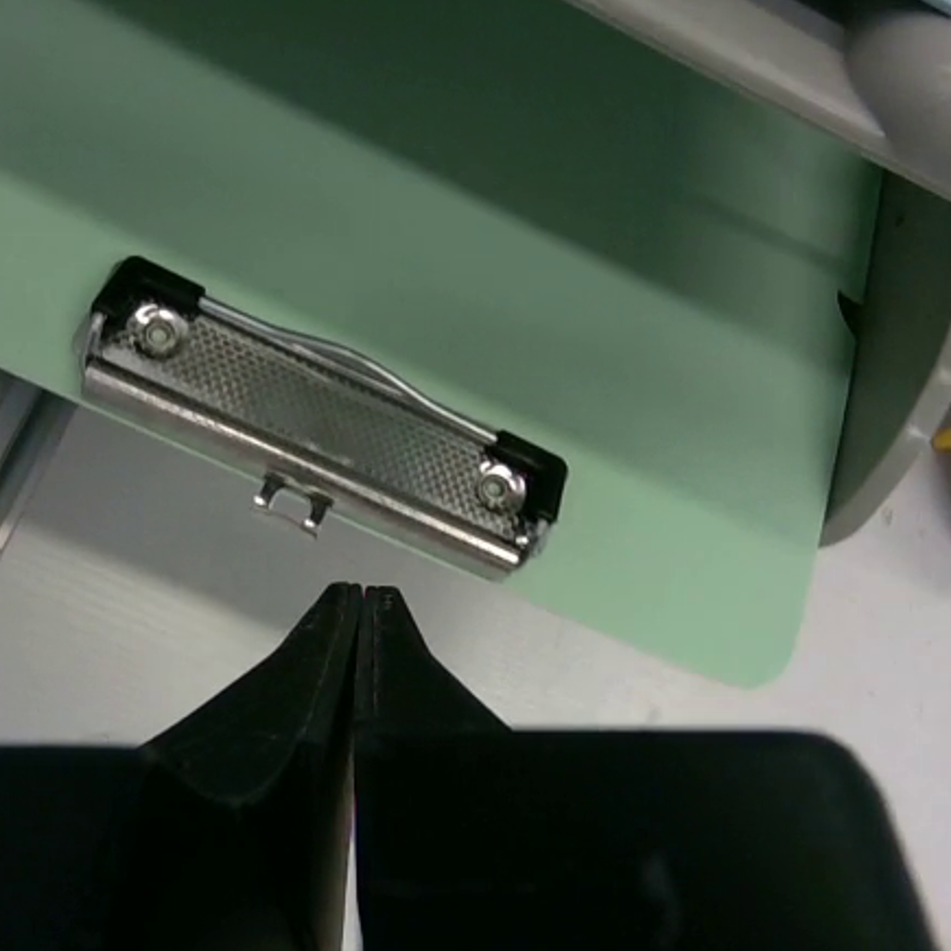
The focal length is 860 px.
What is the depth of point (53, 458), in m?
0.279
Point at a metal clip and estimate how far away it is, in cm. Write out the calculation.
Location: (285, 405)
Endpoints: (86, 323), (541, 541)
Size in pixels = √((541 − 86)² + (541 − 323)²) = 505 px
True size ≈ 9.2 cm
Depth = focal length × true size / size in pixels = 860 × 9.2 / 505 = 15.7 cm
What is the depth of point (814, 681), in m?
0.323
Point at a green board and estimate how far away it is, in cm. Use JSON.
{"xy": [436, 171], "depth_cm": 18.7}
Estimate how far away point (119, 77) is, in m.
0.171
